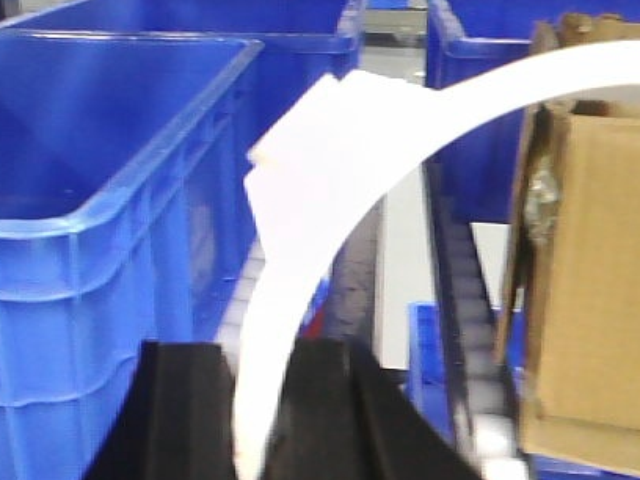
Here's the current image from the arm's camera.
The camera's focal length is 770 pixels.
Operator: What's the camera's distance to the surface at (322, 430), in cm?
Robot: About 9.9 cm
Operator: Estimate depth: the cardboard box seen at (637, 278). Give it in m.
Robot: About 0.397 m
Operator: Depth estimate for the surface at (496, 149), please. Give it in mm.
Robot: About 706 mm
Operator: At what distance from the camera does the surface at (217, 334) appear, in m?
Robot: About 0.548 m
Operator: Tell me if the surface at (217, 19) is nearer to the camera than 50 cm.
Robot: No
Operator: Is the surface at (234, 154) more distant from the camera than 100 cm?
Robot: No
